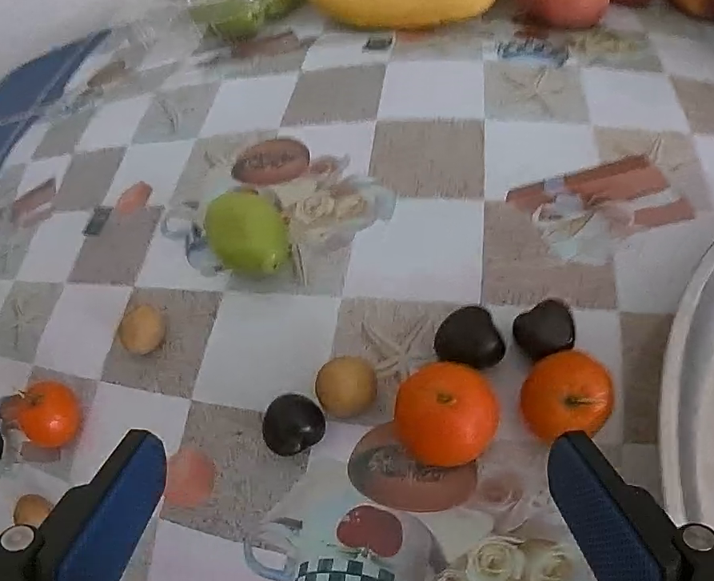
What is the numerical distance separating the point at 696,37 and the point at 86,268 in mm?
490

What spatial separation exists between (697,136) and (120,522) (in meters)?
0.329

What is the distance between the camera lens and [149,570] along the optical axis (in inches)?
7.33

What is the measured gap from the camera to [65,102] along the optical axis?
430 millimetres

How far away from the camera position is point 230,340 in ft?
0.788

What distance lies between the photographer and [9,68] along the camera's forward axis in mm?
583

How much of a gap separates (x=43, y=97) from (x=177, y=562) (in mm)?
541

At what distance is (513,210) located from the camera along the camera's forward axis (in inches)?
9.46

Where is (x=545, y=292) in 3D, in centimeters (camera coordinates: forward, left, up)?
(21.5, -8.7, -0.1)

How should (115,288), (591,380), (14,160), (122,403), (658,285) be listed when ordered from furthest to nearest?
(14,160) > (115,288) > (122,403) > (658,285) > (591,380)

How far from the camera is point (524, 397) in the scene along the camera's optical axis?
17.5cm

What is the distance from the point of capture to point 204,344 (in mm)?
242

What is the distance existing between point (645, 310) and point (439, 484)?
12.2 cm

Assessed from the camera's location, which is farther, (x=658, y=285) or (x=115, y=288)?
(x=115, y=288)

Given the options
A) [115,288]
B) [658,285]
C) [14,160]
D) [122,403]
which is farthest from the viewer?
[14,160]

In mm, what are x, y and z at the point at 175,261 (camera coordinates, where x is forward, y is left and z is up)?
(277, 107, 18)

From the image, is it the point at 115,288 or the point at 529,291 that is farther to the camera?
the point at 115,288

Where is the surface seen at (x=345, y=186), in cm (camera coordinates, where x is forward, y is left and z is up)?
(27.4, 0.7, 5.9)

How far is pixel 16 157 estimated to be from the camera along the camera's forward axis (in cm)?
39.0

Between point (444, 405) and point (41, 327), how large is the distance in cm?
26.6

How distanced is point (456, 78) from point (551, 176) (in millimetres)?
102

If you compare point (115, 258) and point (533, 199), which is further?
point (115, 258)

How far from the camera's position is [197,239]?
0.920ft
